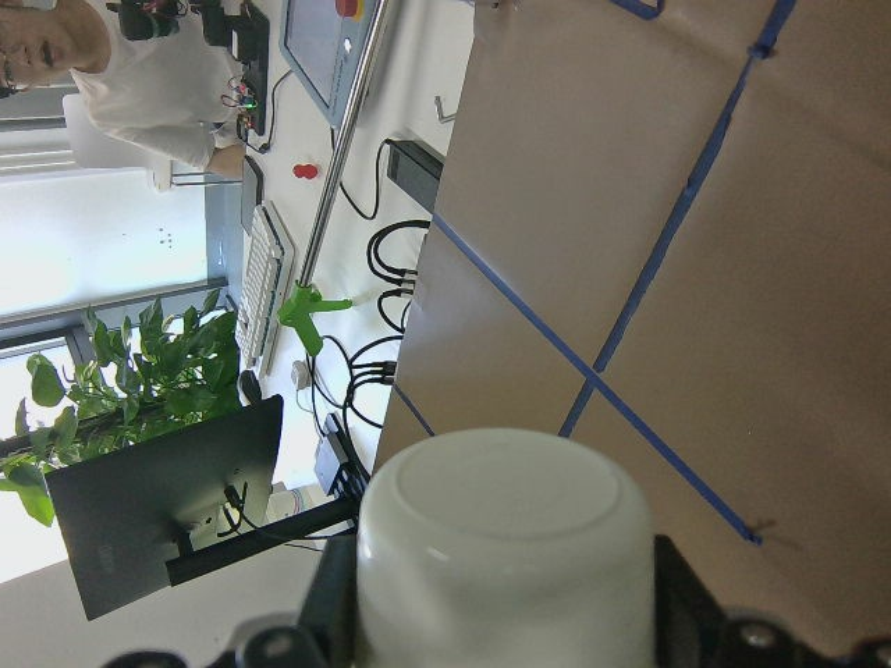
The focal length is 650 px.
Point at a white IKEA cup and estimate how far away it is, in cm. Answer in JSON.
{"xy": [506, 539], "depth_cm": 11.0}
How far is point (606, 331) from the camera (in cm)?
48.9
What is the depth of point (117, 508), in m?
0.899
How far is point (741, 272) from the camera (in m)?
0.389
